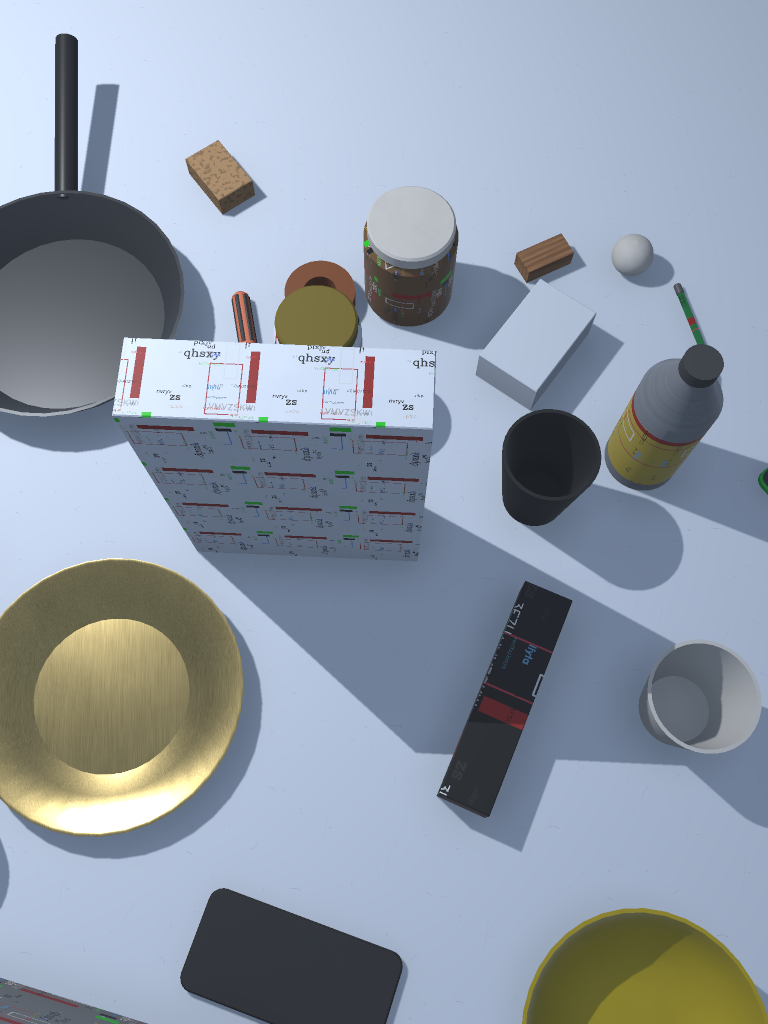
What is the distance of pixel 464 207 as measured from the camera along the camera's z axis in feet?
3.190

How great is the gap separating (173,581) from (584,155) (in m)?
0.605

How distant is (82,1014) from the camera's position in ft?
2.297

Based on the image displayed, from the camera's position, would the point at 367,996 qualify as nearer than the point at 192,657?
Yes

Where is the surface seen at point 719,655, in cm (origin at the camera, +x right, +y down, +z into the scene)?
(26.5, 11.3, 75.5)

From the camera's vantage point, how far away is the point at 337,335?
786mm

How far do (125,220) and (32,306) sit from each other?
0.403ft

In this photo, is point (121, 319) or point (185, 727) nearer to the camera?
point (185, 727)

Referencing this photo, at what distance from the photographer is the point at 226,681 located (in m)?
0.796

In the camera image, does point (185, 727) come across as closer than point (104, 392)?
Yes

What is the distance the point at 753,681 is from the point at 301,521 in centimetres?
37.1

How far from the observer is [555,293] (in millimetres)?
893

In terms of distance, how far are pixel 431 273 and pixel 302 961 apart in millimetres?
575

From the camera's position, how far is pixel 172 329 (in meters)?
0.878

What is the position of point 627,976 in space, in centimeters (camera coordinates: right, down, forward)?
(18.7, 35.7, 73.6)

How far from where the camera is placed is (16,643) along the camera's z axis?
81.0 centimetres

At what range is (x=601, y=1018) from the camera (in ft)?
2.384
